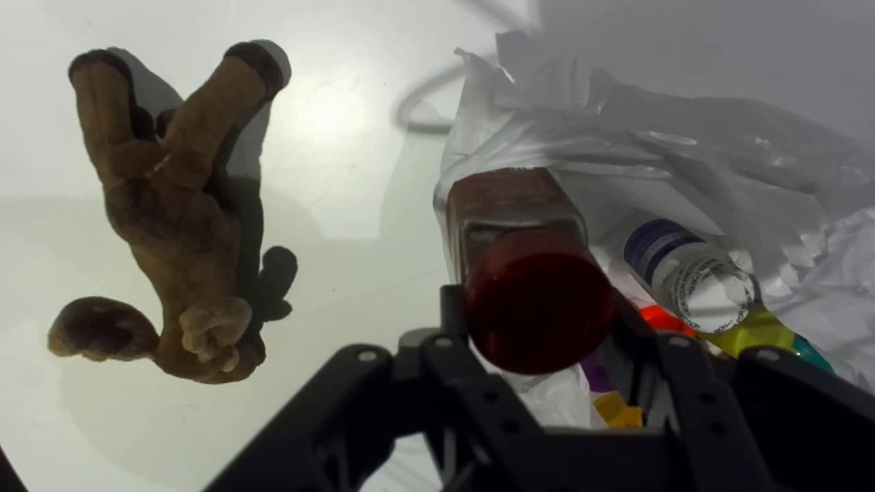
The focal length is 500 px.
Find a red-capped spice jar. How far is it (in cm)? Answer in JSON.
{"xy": [539, 308], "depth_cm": 14.7}
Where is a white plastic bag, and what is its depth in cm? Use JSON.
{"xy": [721, 162], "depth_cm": 31.1}
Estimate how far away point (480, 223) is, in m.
0.167
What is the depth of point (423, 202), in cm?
33.6
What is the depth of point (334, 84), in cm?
31.0
